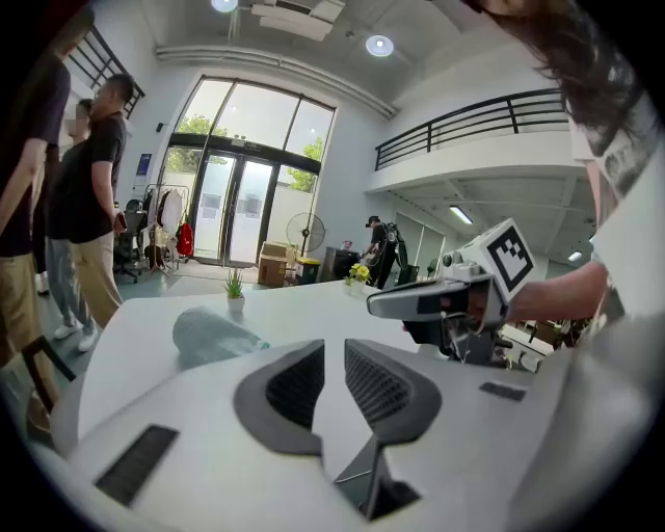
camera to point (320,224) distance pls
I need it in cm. 319.7 cm
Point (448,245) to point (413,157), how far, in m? 4.051 m
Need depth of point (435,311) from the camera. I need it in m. 0.137 m
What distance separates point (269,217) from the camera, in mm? 3068 mm
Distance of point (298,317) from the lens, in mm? 487 mm
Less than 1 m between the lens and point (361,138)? No
